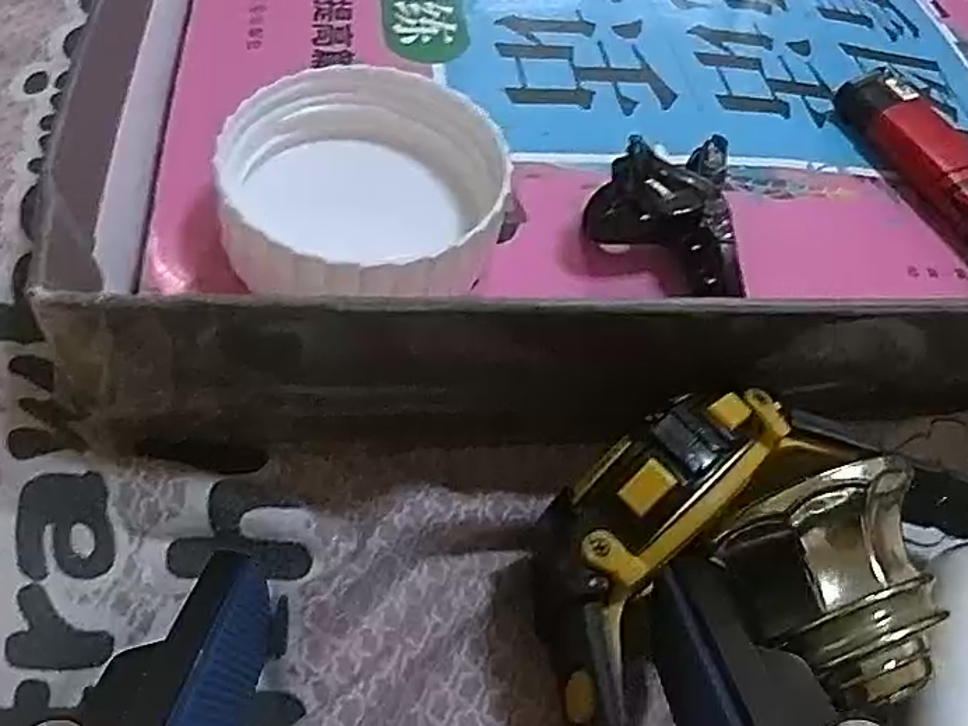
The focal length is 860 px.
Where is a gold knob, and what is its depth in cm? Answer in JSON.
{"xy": [845, 580], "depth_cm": 11.0}
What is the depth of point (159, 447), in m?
0.129
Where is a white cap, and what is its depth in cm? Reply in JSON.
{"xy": [361, 193], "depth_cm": 14.5}
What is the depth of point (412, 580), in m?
0.127
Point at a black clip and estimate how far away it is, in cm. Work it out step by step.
Location: (666, 215)
Edge pixels: (583, 215), (731, 217)
Size in pixels = √((731 − 583)² + (217 − 215)²) = 148 px
Actual size ≈ 2.7 cm
Depth = focal length × actual size ÷ size in pixels = 860 × 2.7 ÷ 148 = 15.7 cm
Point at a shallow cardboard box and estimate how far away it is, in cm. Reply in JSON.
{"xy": [620, 353], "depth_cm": 12.3}
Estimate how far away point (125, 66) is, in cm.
15.1
